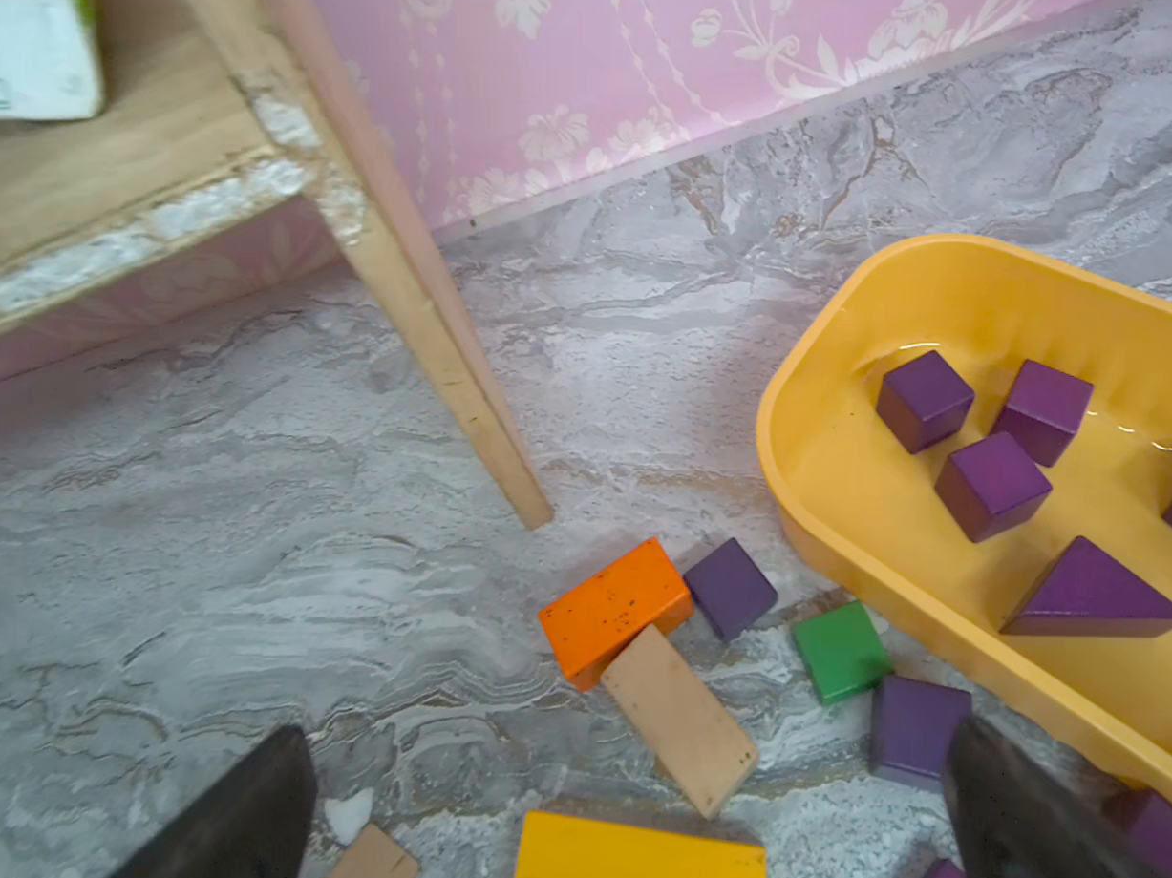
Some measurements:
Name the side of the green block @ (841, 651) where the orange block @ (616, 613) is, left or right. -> left
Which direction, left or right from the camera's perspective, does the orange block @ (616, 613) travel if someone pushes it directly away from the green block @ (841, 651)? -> left
